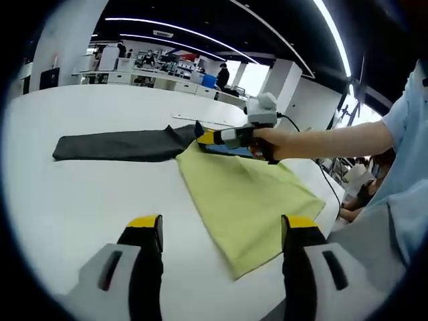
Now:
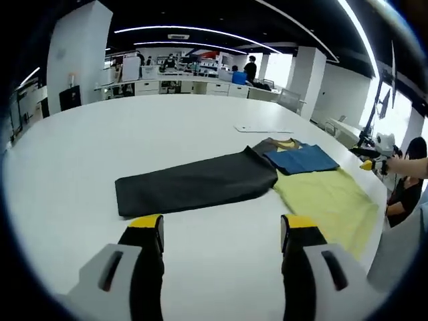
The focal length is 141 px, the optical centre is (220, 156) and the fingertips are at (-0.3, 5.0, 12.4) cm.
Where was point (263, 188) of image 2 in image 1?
[165, 156]
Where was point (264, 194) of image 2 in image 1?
[165, 161]
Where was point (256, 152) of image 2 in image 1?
[175, 131]
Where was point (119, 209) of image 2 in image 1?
[55, 154]
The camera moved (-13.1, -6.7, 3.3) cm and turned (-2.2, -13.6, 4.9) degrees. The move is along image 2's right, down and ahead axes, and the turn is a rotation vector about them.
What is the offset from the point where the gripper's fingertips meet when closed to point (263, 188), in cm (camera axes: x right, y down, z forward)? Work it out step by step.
Same point in image 1: (165, 156)
Lens distortion: too large to triangulate
Depth by eye ≈ 26.5 cm
Right of the camera ≈ 8.5 cm
Down from the camera ≈ 6.2 cm
Offset = (right, down, depth) - fingertips = (8.5, 6.2, 26.5) - (-0.3, 5.0, 12.4) = (8.8, 1.2, 14.1) cm
Between the fingers? no
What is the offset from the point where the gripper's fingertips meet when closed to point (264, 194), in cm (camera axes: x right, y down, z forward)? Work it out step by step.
Same point in image 1: (165, 161)
Lens distortion: too large to triangulate
Depth by eye ≈ 25.6 cm
Right of the camera ≈ 8.4 cm
Down from the camera ≈ 7.2 cm
Offset = (right, down, depth) - fingertips = (8.4, 7.2, 25.6) - (-0.3, 5.0, 12.4) = (8.7, 2.2, 13.2) cm
Between the fingers? no
